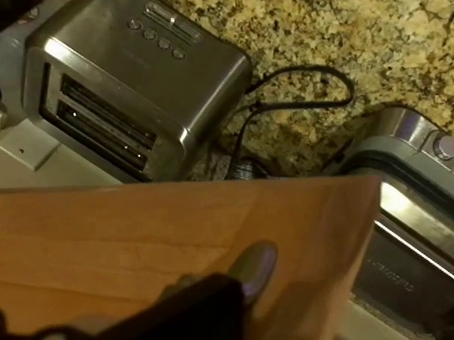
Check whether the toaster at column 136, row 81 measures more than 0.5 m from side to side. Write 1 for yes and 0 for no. 0
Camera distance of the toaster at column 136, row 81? 0.711 m
